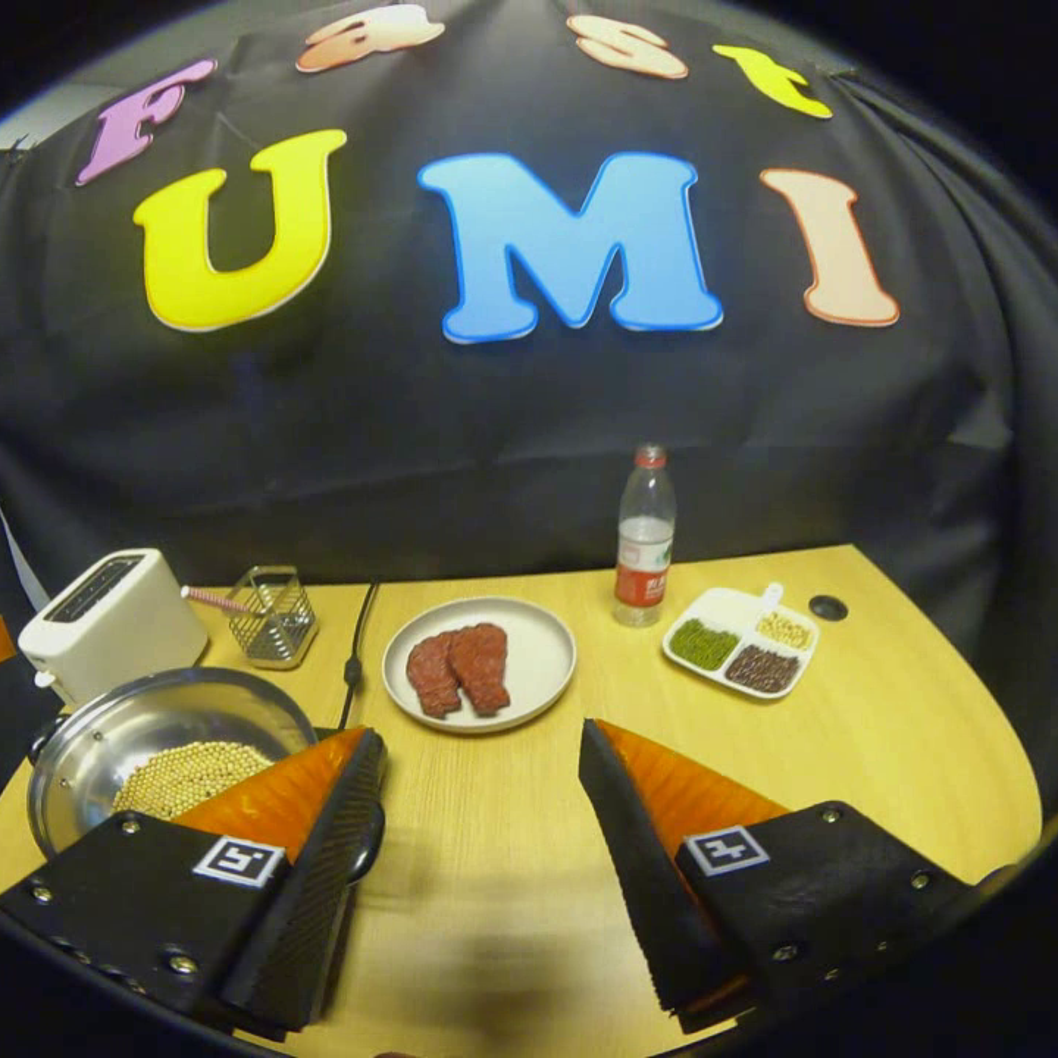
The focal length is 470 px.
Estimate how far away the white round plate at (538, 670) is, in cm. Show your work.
Real span ~ 21.0 cm
Edges: (385, 680), (575, 649)
Span in the image = sqrt((575 - 385)**2 + (680 - 649)**2) = 193 px
Depth = focal length * real span / span in the image = 470 * 21.0 / 193 = 51.1 cm
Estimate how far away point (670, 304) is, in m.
0.472
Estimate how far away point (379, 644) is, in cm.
56.2
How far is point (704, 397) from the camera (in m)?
0.525
